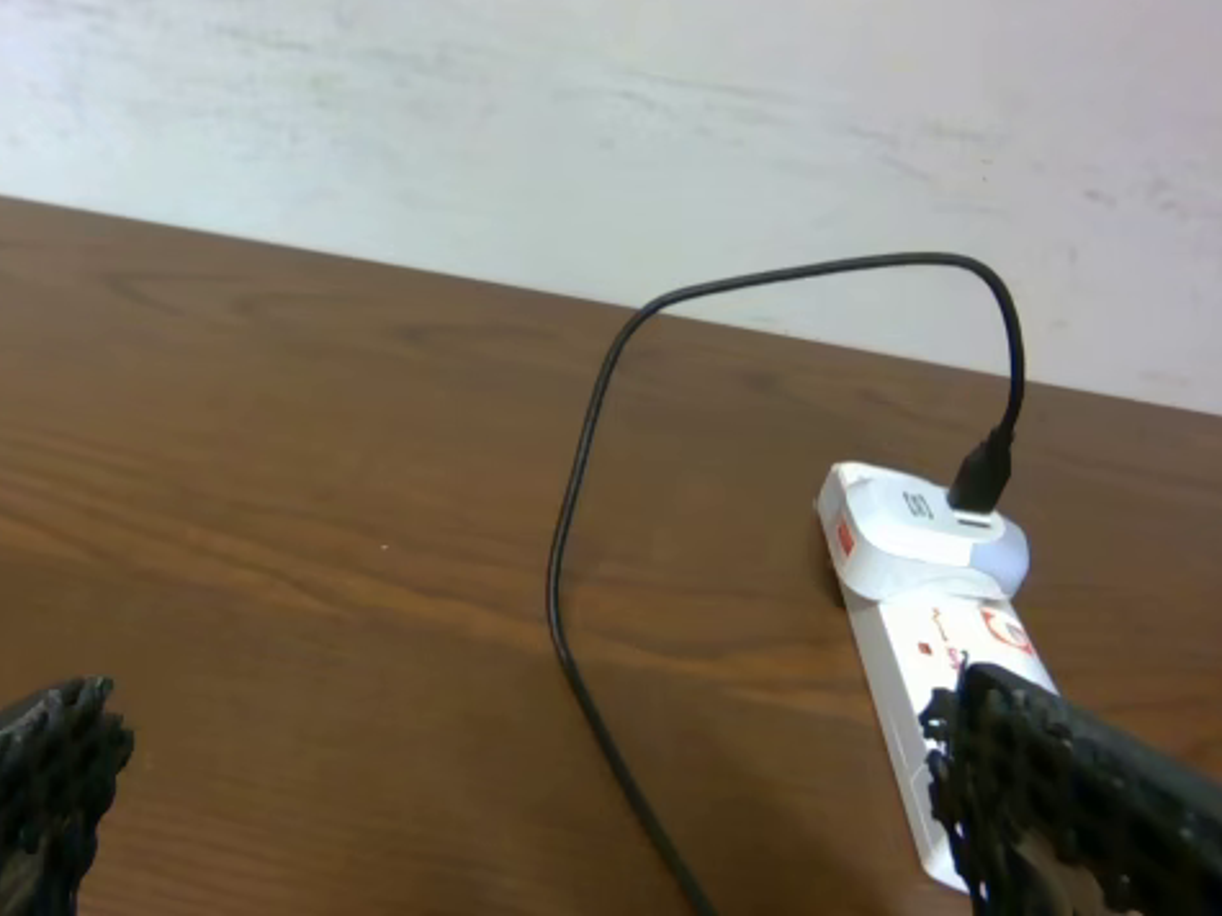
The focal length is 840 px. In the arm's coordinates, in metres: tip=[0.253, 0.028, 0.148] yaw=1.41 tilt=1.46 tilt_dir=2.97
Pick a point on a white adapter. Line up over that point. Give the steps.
White adapter: at (932, 559)
Where the gripper would land: below the image
Gap right in the image ≈ 0.172 m
Gap up in the image ≈ 0.189 m
Image right, in the arm's axes = (cos(yaw), sin(yaw)) = (cos(1.41), sin(1.41)) = (0.160, 0.987)
Image up, in the arm's axes = (-sin(yaw), cos(yaw)) = (-0.987, 0.160)
Move = gap right × image right + gap up × image up = 0.172 × (0.160, 0.987) + 0.189 × (-0.987, 0.160) = (-0.159, 0.200) m
Target = tip + move = (0.253, 0.028) + (-0.159, 0.200) = (0.094, 0.228) m
Distance to move = √((-0.159)² + 0.200²) = 0.256 m
Lined up already (within 0.02 m)? 0.256 ≥ 0.02, so no
